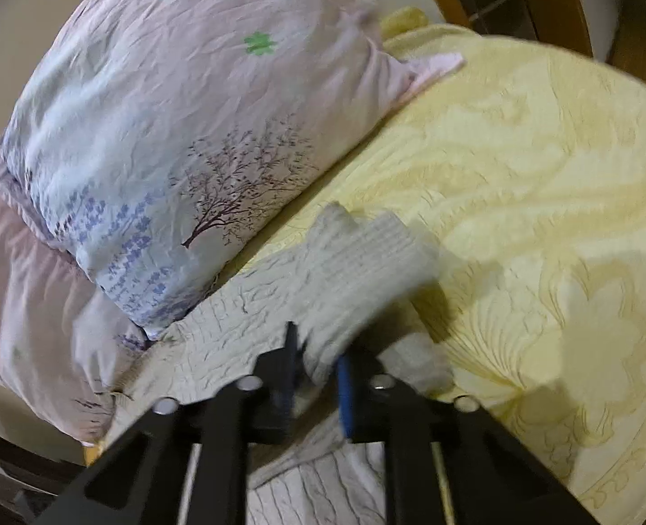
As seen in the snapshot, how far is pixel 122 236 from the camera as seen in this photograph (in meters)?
0.20

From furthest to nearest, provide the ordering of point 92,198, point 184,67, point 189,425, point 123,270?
point 123,270 → point 92,198 → point 184,67 → point 189,425

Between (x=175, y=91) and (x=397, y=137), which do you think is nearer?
(x=175, y=91)

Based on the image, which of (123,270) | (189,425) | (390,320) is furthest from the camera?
(123,270)

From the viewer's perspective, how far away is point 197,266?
23.6 cm

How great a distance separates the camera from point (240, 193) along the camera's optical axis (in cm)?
21.1

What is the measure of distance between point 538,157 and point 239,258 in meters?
0.27

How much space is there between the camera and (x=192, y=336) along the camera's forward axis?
0.810ft

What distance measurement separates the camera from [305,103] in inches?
7.27

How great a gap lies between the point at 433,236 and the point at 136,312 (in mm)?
291

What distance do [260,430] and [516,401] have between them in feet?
0.34

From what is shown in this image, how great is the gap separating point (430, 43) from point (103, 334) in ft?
1.90

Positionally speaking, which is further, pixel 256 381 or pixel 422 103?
pixel 422 103

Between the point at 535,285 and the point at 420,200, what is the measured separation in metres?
0.09

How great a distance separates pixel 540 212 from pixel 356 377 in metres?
0.13

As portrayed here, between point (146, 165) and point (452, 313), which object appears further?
point (146, 165)

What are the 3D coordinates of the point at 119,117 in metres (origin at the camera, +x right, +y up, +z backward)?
(-0.161, 0.117, -0.153)

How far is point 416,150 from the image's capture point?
0.19 meters

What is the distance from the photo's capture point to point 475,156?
155 mm

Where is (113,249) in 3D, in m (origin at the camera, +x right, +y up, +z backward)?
(-0.199, 0.012, -0.207)

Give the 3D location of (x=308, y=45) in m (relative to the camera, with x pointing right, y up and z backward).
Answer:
(-0.010, 0.169, -0.166)

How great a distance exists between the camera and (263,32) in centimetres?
15.1

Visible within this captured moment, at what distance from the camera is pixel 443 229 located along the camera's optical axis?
14.8 cm
